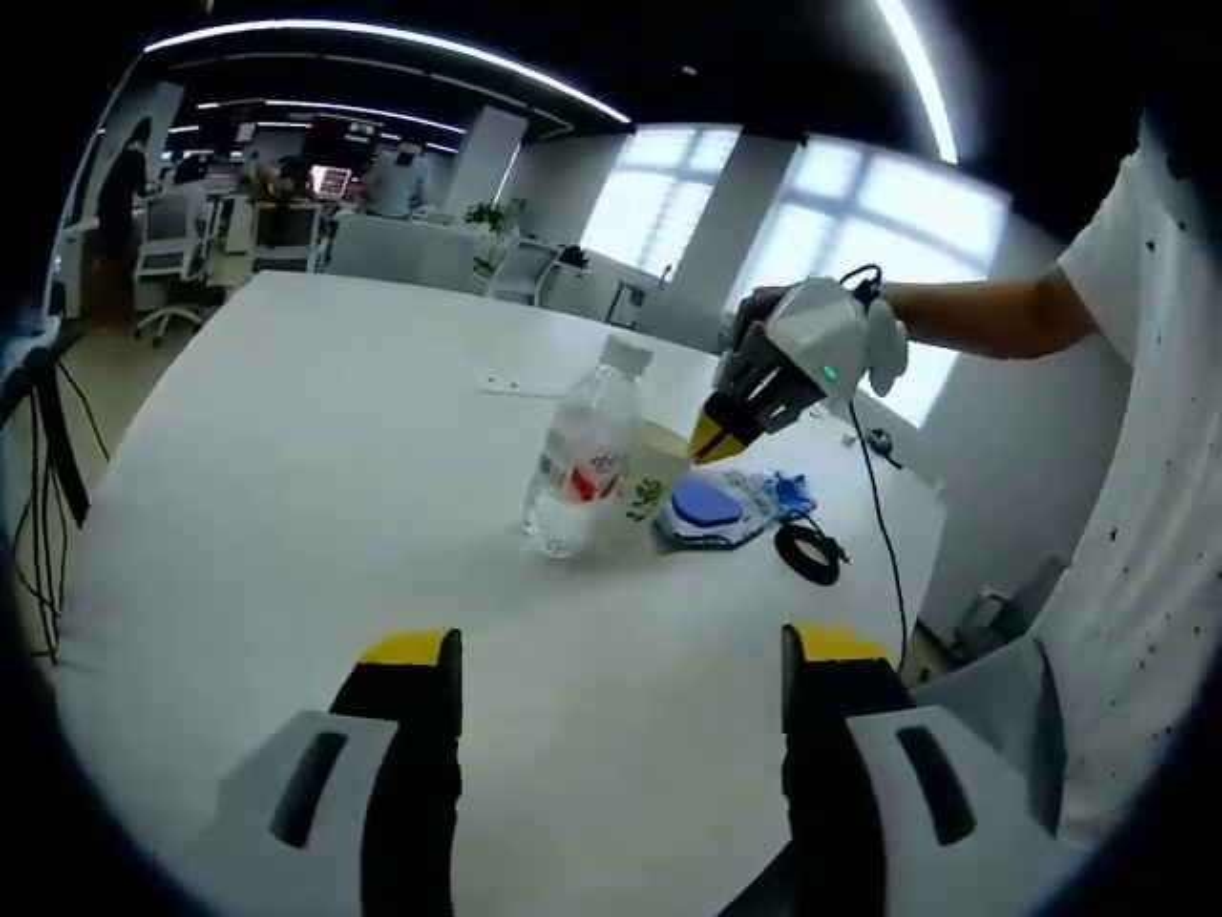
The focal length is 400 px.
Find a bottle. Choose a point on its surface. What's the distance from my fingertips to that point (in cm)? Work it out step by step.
Where the fingertips would meet: at (615, 608), depth ≈ 12.4 cm
Bottle: at (596, 419), depth ≈ 26.1 cm
Ahead = object depth - fingertip depth = 26.1 - 12.4 = 13.7 cm
Right of the fingertips ≈ -1.5 cm
Down from the fingertips ≈ -7.3 cm
Total distance = sqrt(ahead^2 + right^2 + down^2) = sqrt(13.7^2 + (-1.5)^2 + (-7.3)^2) = 15.6 cm
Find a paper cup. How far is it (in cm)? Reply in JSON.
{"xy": [659, 459], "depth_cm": 31.6}
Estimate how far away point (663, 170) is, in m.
3.387
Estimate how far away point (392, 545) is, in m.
0.249
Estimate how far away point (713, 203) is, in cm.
294.0
